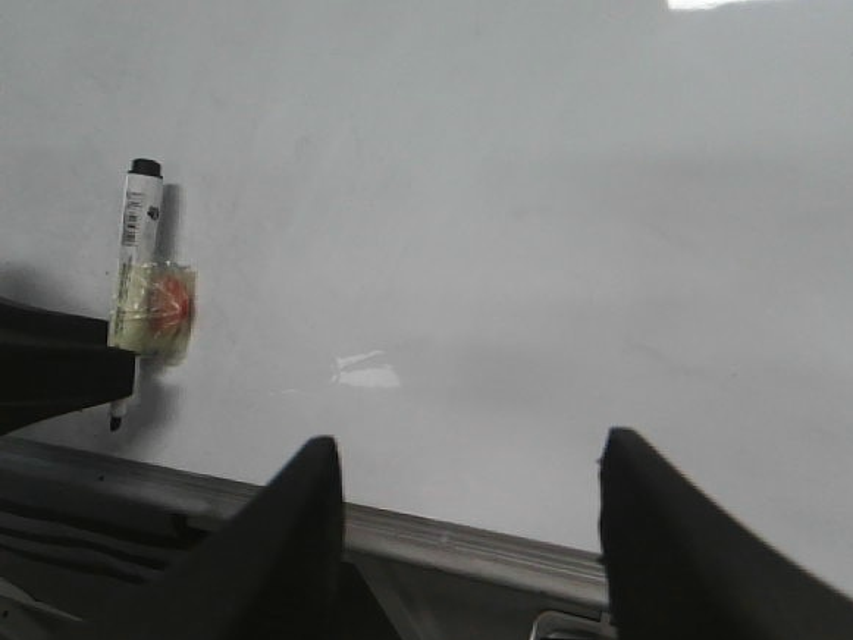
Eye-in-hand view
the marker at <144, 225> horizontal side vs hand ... left
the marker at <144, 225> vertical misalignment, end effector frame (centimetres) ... down by 3
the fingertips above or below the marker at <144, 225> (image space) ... below
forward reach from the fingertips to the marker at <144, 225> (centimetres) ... 26
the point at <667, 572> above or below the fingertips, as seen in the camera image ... below
